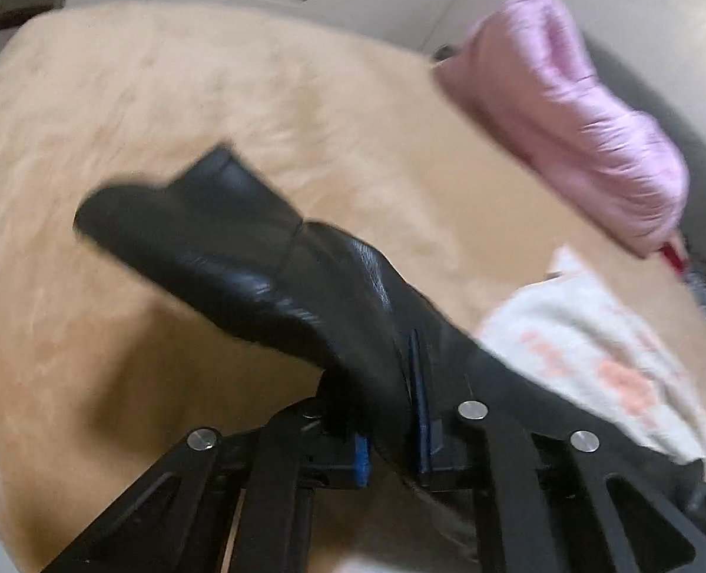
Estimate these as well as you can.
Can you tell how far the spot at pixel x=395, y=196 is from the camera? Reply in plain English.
I'd say 38.4 cm.
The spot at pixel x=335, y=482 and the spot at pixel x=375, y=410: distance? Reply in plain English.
roughly 2.0 cm
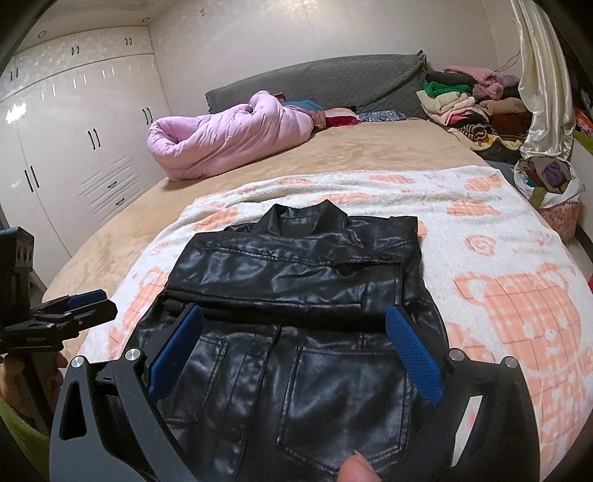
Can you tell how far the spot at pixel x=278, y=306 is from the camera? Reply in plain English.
I'd say 28.4 cm.
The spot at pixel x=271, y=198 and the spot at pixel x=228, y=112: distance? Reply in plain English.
roughly 73.3 cm
